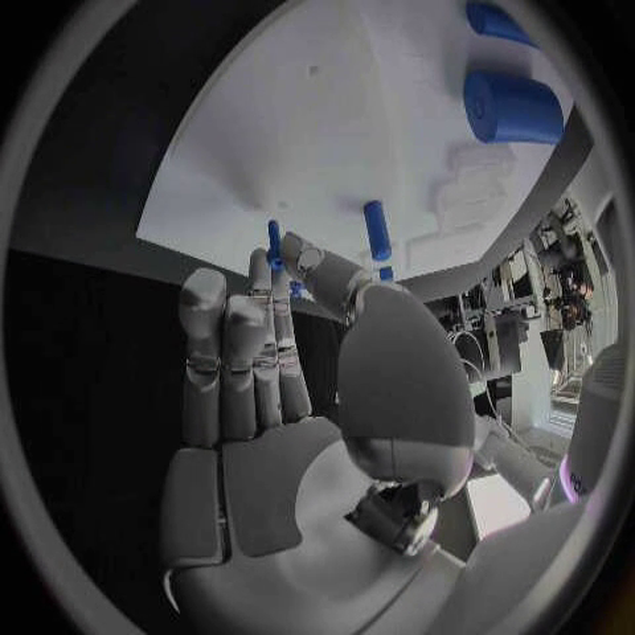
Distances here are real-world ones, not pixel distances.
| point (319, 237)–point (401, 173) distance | 10 cm |
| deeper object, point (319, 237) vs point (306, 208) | Point (319, 237) |
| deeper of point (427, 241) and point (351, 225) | Point (427, 241) |
